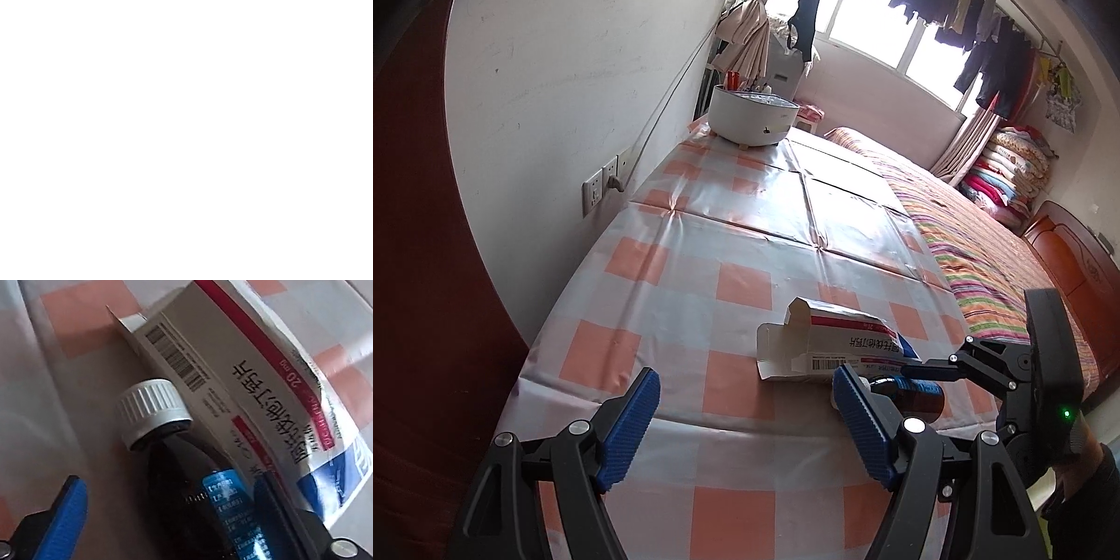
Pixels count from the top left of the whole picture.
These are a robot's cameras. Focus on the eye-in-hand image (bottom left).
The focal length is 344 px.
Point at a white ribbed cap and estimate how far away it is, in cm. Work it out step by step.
Location: (153, 413)
Edge pixels: (118, 422), (180, 395)
Size in pixels = sqrt((180 - 118)^2 + (422 - 395)^2) = 68 px
Actual size: about 2.9 cm
Depth = focal length * actual size / size in pixels = 344 * 2.9 / 68 = 14.7 cm
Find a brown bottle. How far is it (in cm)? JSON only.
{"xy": [212, 536], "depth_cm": 11.5}
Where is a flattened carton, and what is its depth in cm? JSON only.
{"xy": [256, 391], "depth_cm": 14.2}
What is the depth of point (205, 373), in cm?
15.3
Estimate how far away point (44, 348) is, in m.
0.193
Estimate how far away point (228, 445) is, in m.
0.143
